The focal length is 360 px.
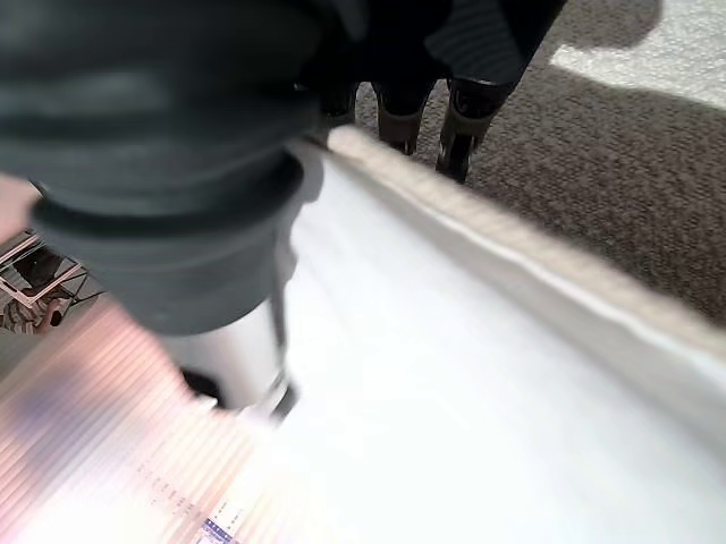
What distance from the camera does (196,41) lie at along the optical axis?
0.10 meters

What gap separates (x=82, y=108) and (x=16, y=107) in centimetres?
1.9

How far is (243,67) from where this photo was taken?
11.2 cm

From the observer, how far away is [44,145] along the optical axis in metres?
0.10

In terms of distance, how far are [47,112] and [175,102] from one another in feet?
0.11

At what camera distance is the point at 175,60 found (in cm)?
9.9

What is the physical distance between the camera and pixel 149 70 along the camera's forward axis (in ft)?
0.32

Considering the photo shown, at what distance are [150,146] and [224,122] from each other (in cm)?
2.3

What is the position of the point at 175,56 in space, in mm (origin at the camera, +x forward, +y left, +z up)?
(98, 47, 64)

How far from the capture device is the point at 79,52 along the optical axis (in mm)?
90

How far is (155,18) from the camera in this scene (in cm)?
9.3

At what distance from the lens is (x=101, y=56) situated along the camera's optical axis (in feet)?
0.30

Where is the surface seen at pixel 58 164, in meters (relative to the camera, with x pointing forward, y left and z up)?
(0.109, 0.087, 0.038)

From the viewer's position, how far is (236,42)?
107 mm

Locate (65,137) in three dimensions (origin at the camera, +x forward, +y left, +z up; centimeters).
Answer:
(10.3, 8.1, 4.4)
